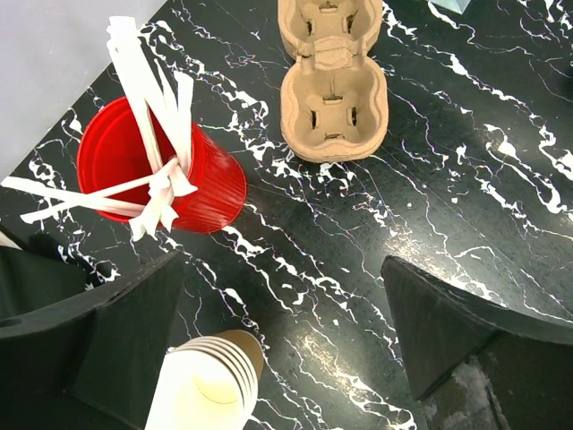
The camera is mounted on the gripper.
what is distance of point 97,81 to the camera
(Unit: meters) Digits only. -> 0.47
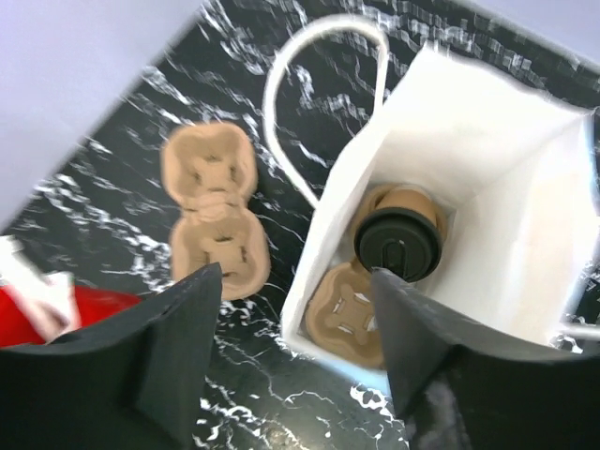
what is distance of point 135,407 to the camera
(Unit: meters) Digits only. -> 0.07
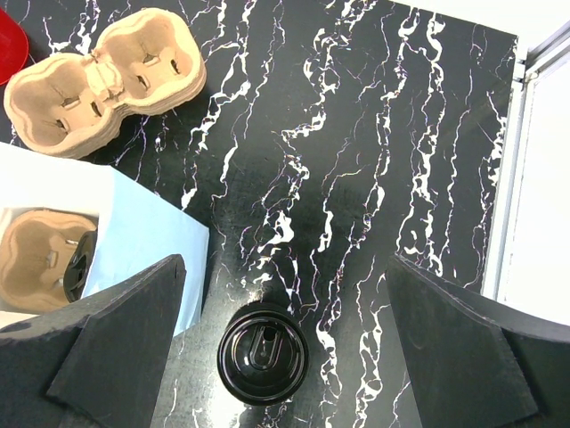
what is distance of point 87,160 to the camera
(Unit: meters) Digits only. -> 0.43
